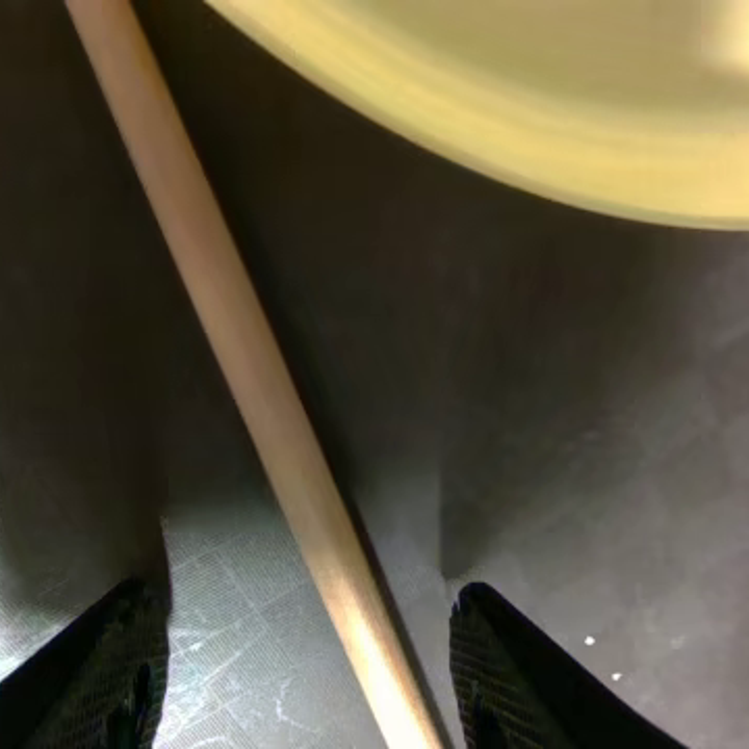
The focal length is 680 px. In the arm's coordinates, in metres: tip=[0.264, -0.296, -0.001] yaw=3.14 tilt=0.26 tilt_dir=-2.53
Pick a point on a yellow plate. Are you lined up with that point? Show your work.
Yellow plate: pixel (691, 113)
Spot straight below the gripper: (291, 587)
Error right in the picture ≈ 0.048 m
Error up in the picture ≈ 0.067 m
Picture right, in the arm's axes = (cos(yaw), sin(yaw)) = (cos(3.14), sin(3.14)) = (-1.000, 0.002)
Picture up, in the arm's axes = (-sin(yaw), cos(yaw)) = (-0.002, -1.000)
Move = error right · picture right + error up · picture up = 0.048 · (-1.000, 0.002) + 0.067 · (-0.002, -1.000) = (-0.048, -0.067) m
Goal = tip + move = (0.264, -0.296) + (-0.048, -0.067) = (0.216, -0.363) m
Distance to move = √((-0.048)² + (-0.067)²) = 0.082 m
Lined up (within 0.02 m)? 0.082 ≥ 0.02, so no
